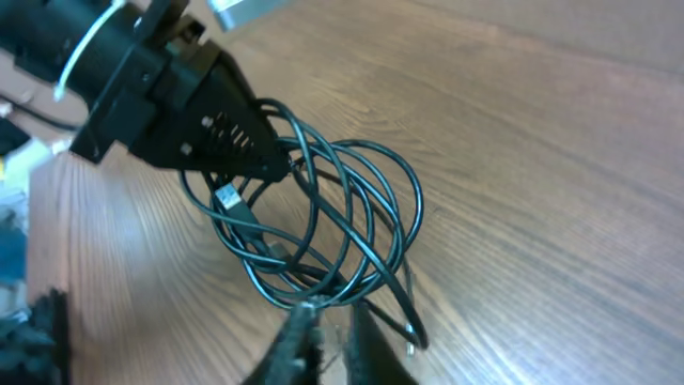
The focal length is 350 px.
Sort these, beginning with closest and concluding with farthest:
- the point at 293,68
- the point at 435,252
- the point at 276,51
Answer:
1. the point at 435,252
2. the point at 293,68
3. the point at 276,51

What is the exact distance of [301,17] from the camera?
2.579 feet

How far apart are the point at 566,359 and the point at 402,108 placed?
350 millimetres

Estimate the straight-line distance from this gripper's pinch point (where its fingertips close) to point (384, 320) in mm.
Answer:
248

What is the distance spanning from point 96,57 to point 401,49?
514 mm

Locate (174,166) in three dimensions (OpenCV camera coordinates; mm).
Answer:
(-92, -14, 194)

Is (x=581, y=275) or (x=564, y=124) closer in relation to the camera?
(x=581, y=275)

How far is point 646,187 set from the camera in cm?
32.7

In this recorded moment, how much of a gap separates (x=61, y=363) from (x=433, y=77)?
595mm

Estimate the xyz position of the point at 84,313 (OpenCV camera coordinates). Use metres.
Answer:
(-0.324, 0.157, 0.438)

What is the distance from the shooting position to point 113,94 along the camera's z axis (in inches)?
5.78

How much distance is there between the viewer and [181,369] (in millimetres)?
354

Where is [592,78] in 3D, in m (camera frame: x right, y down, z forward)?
(0.317, -0.140, 0.428)

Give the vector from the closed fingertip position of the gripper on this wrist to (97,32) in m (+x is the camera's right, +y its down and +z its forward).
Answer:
(-0.108, -0.106, 0.059)

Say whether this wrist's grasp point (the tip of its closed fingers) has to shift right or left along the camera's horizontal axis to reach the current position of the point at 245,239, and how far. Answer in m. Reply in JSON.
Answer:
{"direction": "left", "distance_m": 0.060}

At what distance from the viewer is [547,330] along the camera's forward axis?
0.28 metres

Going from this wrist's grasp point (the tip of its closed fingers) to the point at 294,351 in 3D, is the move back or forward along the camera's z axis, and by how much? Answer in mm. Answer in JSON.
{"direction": "back", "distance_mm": 29}

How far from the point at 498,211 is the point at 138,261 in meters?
0.46

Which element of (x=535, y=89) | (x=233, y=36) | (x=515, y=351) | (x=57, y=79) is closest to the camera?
(x=57, y=79)

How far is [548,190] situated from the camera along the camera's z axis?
1.161ft

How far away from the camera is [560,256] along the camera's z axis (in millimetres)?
312

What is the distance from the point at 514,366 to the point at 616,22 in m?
0.42

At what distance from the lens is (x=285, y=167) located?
0.732 ft

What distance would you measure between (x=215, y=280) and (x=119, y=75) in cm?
31.1

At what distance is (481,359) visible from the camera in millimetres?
282

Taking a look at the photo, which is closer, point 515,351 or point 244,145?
point 244,145

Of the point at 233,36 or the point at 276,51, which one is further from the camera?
the point at 233,36
